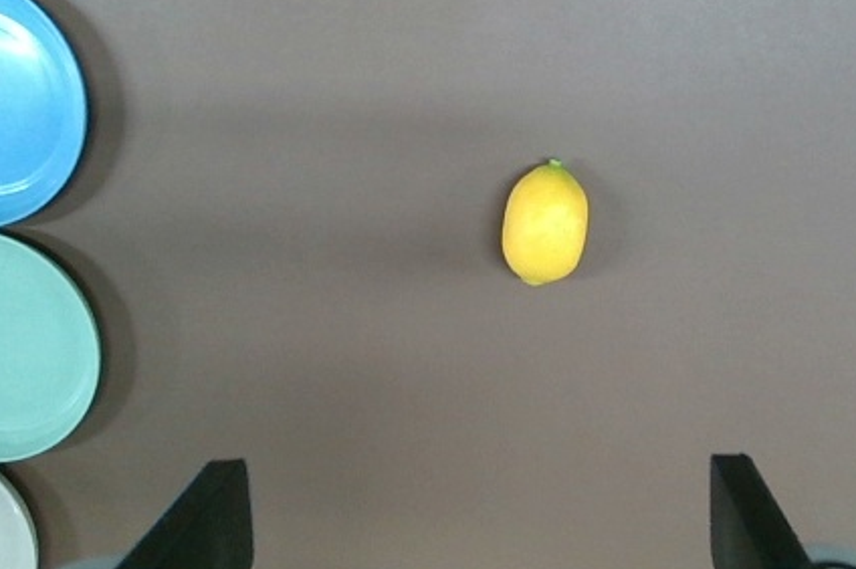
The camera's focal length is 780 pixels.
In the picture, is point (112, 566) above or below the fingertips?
Below.
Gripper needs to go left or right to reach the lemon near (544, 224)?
Right.
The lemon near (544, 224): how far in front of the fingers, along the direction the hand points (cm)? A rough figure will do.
Approx. 39 centimeters.
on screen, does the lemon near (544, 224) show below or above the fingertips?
Above.
